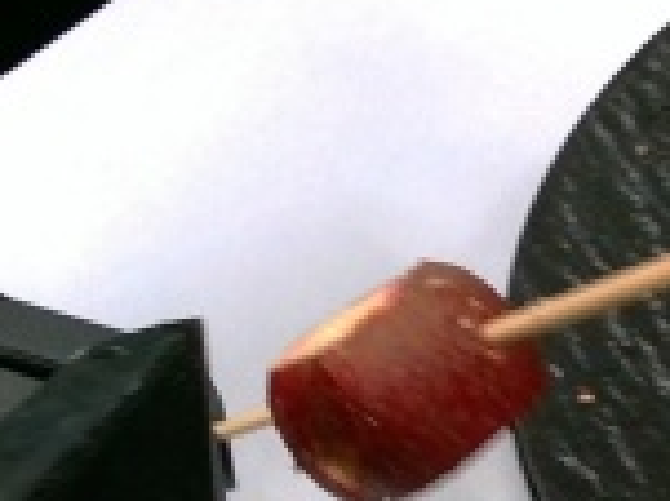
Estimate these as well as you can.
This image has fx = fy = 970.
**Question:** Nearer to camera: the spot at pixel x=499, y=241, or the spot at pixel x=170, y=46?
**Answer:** spot at pixel x=499, y=241

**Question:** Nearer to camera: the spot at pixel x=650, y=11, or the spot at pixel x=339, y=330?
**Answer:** spot at pixel x=339, y=330

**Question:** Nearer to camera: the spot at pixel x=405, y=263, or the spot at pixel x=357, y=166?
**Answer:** spot at pixel x=405, y=263

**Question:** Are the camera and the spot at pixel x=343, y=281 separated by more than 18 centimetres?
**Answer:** Yes

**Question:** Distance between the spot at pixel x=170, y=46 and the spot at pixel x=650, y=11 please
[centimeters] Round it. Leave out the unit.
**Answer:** 22

